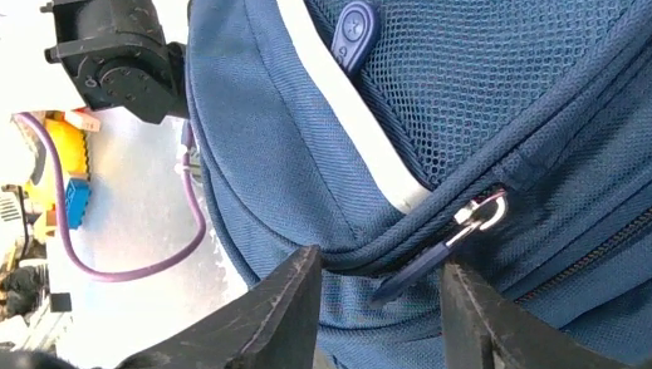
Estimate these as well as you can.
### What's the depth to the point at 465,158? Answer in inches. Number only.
4.9

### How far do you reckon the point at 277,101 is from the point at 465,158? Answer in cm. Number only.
8.7

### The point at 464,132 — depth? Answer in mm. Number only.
126

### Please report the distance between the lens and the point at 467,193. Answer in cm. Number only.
12.2

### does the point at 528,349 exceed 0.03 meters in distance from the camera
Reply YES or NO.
YES

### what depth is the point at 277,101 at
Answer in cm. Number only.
19.2

